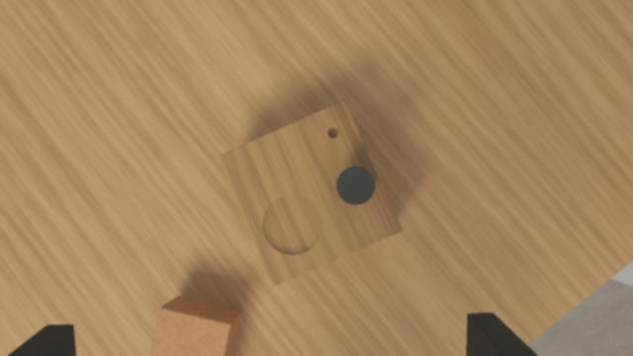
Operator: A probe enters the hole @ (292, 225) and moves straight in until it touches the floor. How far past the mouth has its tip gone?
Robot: 0.3 centimetres.
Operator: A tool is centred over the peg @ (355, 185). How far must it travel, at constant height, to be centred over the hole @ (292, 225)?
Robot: 4.9 centimetres.
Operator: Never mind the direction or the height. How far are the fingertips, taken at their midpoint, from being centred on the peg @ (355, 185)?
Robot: 5.2 centimetres.
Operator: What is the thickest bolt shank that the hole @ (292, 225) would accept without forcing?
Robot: 4.0 centimetres.
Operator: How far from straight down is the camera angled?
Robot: 4 degrees.
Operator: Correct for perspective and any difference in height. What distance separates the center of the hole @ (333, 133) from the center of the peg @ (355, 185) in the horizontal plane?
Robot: 3.8 centimetres.
